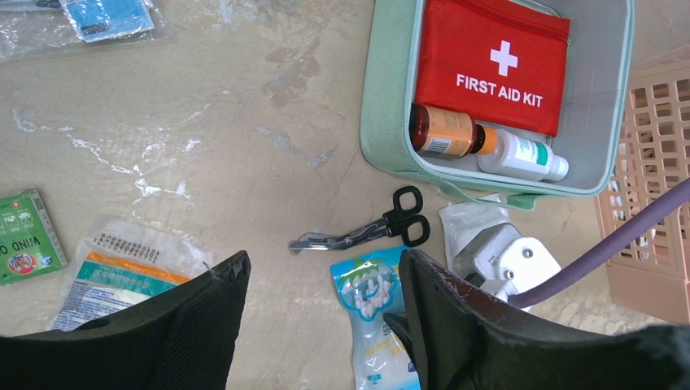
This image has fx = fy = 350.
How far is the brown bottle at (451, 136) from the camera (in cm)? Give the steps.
Physical size ≈ 4.3 cm
Edges: (448, 158), (456, 112)
Size in the image = √((456 - 448)² + (158 - 112)²) = 47 px
Depth = focal length · physical size / size in the image = 350 · 4.3 / 47 = 32.0 cm
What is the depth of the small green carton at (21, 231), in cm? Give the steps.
Physical size ≈ 5.6 cm
Edges: (11, 196), (34, 275)
Size in the image = √((34 - 11)² + (275 - 196)²) = 82 px
Depth = focal length · physical size / size in the image = 350 · 5.6 / 82 = 23.9 cm
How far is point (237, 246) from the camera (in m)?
0.302
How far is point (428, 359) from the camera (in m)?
0.117
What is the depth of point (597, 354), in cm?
4.3
